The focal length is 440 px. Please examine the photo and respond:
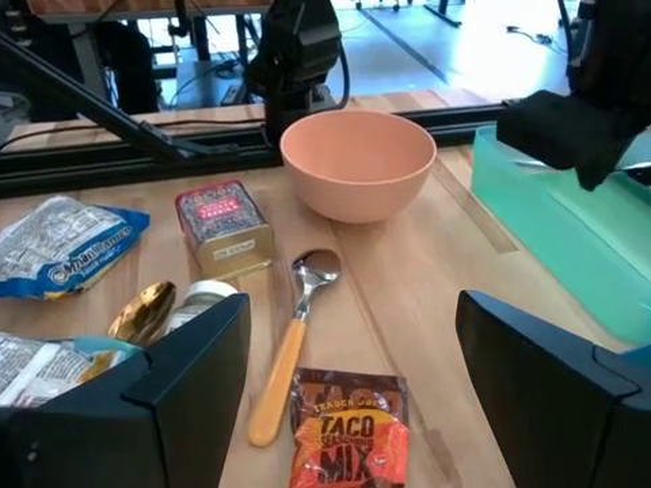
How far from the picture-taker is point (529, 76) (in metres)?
3.07

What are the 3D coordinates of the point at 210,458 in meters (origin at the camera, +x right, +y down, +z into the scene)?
(-0.021, 0.039, 0.079)

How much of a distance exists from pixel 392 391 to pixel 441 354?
0.168ft

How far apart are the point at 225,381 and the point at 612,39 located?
31.5 centimetres

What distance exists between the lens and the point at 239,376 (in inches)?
3.70

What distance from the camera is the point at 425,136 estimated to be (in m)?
0.44

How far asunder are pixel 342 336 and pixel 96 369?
170 millimetres

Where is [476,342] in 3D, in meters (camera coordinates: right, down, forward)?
(0.033, 0.021, 0.095)

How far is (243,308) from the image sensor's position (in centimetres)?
9.7

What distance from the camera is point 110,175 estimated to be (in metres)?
0.49

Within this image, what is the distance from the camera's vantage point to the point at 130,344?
11.78 inches

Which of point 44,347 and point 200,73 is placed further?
point 200,73

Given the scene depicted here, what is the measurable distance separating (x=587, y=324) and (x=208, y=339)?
0.36 m

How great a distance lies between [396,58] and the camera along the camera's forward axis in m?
3.32

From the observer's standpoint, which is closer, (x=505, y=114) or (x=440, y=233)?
(x=505, y=114)

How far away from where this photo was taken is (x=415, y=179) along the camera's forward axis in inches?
15.60

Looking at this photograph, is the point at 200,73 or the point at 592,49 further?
the point at 200,73
